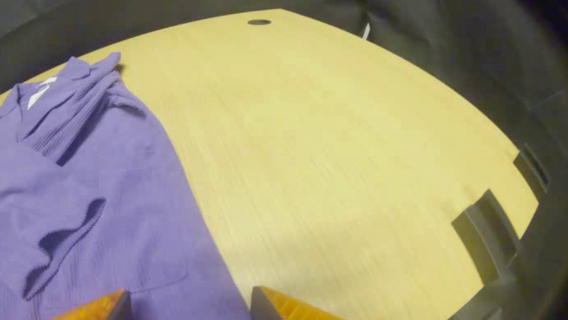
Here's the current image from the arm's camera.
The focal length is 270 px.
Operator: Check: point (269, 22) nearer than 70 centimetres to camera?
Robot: yes
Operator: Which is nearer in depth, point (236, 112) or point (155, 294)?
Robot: point (155, 294)
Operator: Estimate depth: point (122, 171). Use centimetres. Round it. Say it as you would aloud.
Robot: twenty centimetres
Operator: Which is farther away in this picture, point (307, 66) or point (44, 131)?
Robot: point (307, 66)
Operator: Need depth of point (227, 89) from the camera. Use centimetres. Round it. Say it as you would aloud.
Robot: thirty-one centimetres
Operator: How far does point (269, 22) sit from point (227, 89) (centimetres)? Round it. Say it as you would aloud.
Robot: thirty-six centimetres
